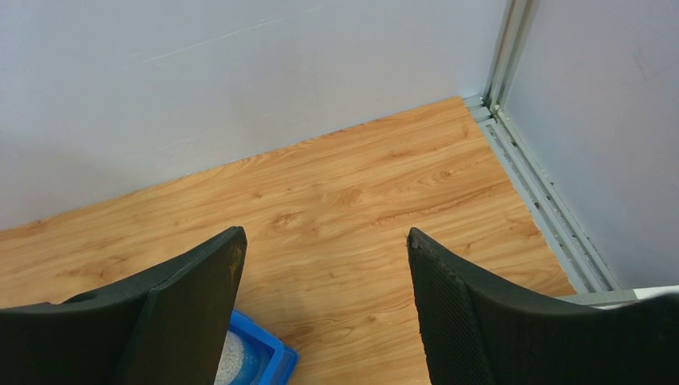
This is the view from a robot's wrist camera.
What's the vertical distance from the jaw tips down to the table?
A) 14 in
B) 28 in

A)

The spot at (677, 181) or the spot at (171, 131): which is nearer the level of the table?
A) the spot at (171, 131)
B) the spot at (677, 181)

A)

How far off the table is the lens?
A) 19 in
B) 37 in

A)

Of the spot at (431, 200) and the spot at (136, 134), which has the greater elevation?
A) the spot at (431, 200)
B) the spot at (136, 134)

B)

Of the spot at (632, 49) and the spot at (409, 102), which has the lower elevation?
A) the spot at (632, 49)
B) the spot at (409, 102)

B)

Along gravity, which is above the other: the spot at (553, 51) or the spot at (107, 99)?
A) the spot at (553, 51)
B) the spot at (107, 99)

B)

